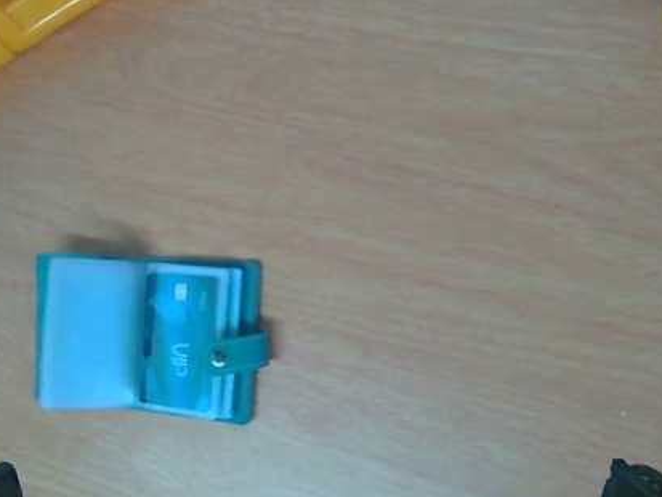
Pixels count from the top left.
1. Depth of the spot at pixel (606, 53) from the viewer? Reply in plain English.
The distance from the camera to the spot at pixel (606, 53) is 361 millimetres.
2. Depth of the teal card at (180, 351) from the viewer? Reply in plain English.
The distance from the camera to the teal card at (180, 351) is 399 millimetres.
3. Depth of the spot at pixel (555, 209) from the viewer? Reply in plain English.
The distance from the camera to the spot at pixel (555, 209) is 362 millimetres.
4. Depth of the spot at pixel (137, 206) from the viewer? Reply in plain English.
The distance from the camera to the spot at pixel (137, 206) is 431 millimetres.
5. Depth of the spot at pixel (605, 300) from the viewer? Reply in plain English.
The distance from the camera to the spot at pixel (605, 300) is 351 millimetres.
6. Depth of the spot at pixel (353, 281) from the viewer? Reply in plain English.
The distance from the camera to the spot at pixel (353, 281) is 388 millimetres.
